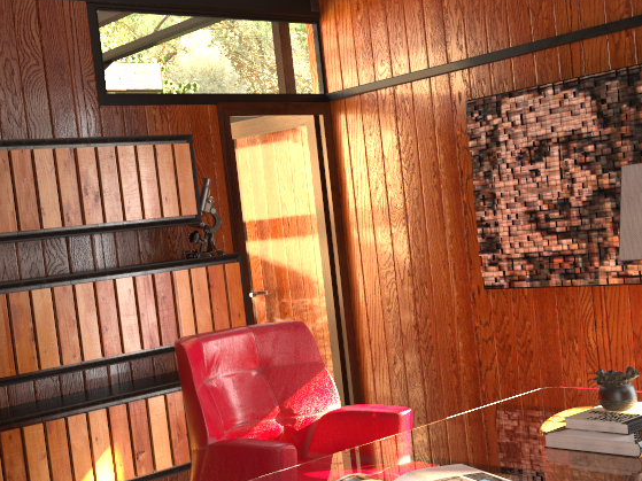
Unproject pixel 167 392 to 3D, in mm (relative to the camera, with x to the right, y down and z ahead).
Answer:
(-657, 647, 4304)

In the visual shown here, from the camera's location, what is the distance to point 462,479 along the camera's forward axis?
240 cm

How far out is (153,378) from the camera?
4.51 meters

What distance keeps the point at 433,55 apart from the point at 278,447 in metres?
2.52

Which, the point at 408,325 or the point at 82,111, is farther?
the point at 408,325

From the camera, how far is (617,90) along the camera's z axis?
163 inches

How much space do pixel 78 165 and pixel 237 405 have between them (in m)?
1.21

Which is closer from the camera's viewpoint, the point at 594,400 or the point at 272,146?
the point at 594,400

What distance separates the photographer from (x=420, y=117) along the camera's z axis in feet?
16.4

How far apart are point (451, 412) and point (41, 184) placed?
2297mm

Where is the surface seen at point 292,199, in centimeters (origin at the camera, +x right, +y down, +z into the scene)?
(-16, -22, 560)

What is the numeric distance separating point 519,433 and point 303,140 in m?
2.90

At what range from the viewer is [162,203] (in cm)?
432

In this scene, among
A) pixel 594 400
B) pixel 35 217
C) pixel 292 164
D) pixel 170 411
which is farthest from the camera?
pixel 292 164

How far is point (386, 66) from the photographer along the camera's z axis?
5.13 metres

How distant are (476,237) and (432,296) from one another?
1.36 ft

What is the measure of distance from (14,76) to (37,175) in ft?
1.82

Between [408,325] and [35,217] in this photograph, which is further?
[408,325]

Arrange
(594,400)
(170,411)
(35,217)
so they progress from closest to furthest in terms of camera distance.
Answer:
(594,400) → (35,217) → (170,411)

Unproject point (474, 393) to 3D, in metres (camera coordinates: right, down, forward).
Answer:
(0.74, 0.74, 4.89)

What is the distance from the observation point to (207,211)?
182 inches

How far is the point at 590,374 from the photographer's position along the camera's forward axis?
4414 millimetres

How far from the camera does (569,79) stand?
4313mm
